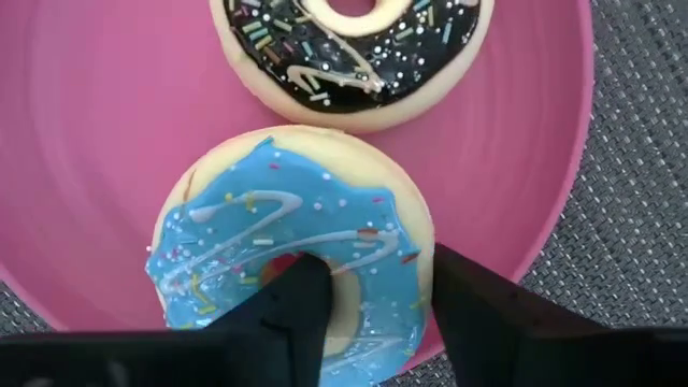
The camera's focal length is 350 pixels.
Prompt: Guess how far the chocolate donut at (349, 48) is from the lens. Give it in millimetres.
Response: 92 millimetres

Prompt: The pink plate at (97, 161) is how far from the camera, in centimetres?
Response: 12.3 centimetres

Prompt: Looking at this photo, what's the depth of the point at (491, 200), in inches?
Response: 4.8 inches

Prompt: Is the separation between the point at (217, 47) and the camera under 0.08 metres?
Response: nope

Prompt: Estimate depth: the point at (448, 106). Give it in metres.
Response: 0.122 metres

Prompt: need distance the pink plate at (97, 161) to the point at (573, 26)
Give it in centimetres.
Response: 16.1 centimetres

